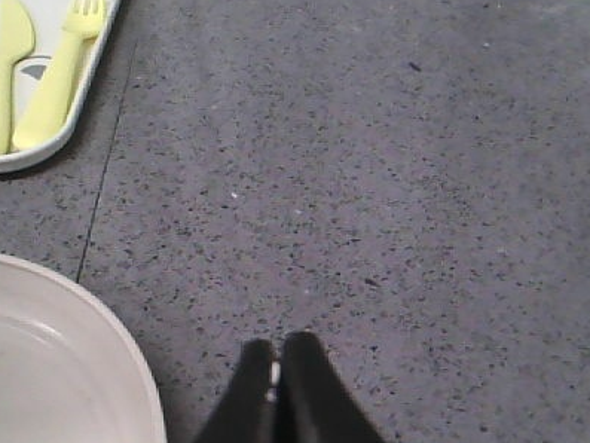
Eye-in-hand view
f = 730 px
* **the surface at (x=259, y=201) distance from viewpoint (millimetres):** 345
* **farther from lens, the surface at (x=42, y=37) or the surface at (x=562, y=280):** surface at (x=42, y=37)
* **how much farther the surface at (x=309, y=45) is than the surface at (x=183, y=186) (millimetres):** 101
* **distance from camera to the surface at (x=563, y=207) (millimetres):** 350
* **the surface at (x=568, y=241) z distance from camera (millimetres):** 333
